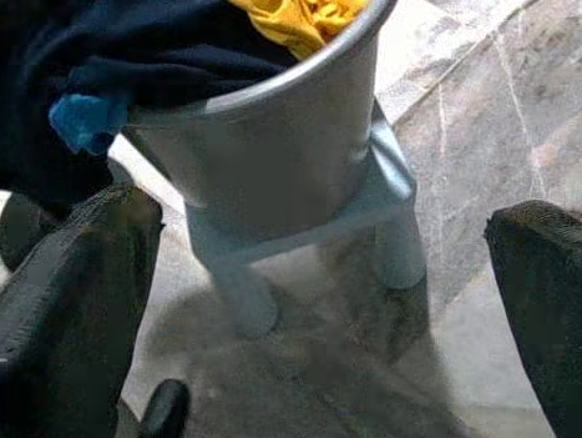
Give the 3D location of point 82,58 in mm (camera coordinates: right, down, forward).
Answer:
(-131, -101, 312)

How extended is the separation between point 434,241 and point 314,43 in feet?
1.807

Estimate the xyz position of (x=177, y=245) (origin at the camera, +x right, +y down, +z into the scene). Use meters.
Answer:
(-0.212, 0.049, 0.940)

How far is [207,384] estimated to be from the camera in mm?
824

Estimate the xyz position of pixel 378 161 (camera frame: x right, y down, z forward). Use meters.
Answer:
(0.112, -0.074, 0.653)

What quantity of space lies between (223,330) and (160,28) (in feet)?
2.023

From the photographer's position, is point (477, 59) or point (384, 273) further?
point (477, 59)

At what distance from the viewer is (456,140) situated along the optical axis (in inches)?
37.33

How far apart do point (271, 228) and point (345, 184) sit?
101mm

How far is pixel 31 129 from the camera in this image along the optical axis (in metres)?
0.345

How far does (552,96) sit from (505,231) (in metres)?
1.005

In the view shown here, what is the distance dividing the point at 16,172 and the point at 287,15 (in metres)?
0.245

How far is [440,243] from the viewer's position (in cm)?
86.5

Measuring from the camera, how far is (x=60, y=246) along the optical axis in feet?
0.236

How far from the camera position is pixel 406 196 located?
2.058 feet

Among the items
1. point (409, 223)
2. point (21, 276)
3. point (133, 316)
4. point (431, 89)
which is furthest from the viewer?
point (431, 89)

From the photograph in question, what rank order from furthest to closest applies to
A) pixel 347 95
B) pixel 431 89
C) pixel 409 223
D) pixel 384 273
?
pixel 431 89
pixel 384 273
pixel 409 223
pixel 347 95

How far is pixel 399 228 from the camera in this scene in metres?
0.697

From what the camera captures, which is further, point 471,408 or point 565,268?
point 471,408

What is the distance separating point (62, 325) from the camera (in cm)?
6.4

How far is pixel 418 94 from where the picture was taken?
100.7 cm

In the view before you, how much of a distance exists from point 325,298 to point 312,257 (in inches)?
3.07

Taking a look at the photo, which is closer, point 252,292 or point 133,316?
point 133,316
